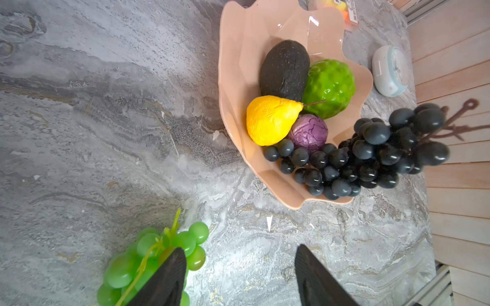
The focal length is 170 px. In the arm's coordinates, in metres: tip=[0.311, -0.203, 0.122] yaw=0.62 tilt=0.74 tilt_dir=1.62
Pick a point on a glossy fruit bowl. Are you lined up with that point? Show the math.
Glossy fruit bowl: at (256, 27)
Where the gripper would land if lowered straight down: (203, 227)
Offset right in the picture ≈ 0.054 m
Offset up in the picture ≈ 0.208 m
Picture right, in the arm's axes = (cos(yaw), sin(yaw)) = (cos(0.62), sin(0.62)) = (0.814, 0.581)
Picture up, in the arm's axes = (-sin(yaw), cos(yaw)) = (-0.581, 0.814)
Move = offset right × picture right + offset up × picture up = 0.054 × (0.814, 0.581) + 0.208 × (-0.581, 0.814) = (-0.077, 0.201) m
Target = tip + move = (0.311, -0.203) + (-0.077, 0.201) = (0.234, -0.002) m
Distance to move = √((-0.077)² + 0.201²) = 0.215 m
Lined up (within 0.02 m)? 0.215 ≥ 0.02, so no
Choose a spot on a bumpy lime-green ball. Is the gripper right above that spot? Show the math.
Bumpy lime-green ball: at (330, 84)
Where the gripper would land if lowered straight down: (203, 227)
Offset right in the picture ≈ 0.139 m
Offset up in the picture ≈ 0.147 m
Picture right, in the arm's axes = (cos(yaw), sin(yaw)) = (cos(0.62), sin(0.62)) = (0.814, 0.581)
Picture up, in the arm's axes = (-sin(yaw), cos(yaw)) = (-0.581, 0.814)
Move = offset right × picture right + offset up × picture up = 0.139 × (0.814, 0.581) + 0.147 × (-0.581, 0.814) = (0.028, 0.200) m
Target = tip + move = (0.311, -0.203) + (0.028, 0.200) = (0.339, -0.003) m
Distance to move = √(0.028² + 0.200²) = 0.202 m
Lined up (within 0.02 m)? 0.202 ≥ 0.02, so no
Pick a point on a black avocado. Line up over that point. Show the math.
Black avocado: at (284, 67)
Where the gripper would land if lowered straight down: (203, 227)
Offset right in the picture ≈ 0.083 m
Offset up in the picture ≈ 0.159 m
Picture right, in the arm's axes = (cos(yaw), sin(yaw)) = (cos(0.62), sin(0.62)) = (0.814, 0.581)
Picture up, in the arm's axes = (-sin(yaw), cos(yaw)) = (-0.581, 0.814)
Move = offset right × picture right + offset up × picture up = 0.083 × (0.814, 0.581) + 0.159 × (-0.581, 0.814) = (-0.025, 0.178) m
Target = tip + move = (0.311, -0.203) + (-0.025, 0.178) = (0.286, -0.025) m
Distance to move = √((-0.025)² + 0.178²) = 0.180 m
Lined up already (within 0.02 m)? 0.180 ≥ 0.02, so no
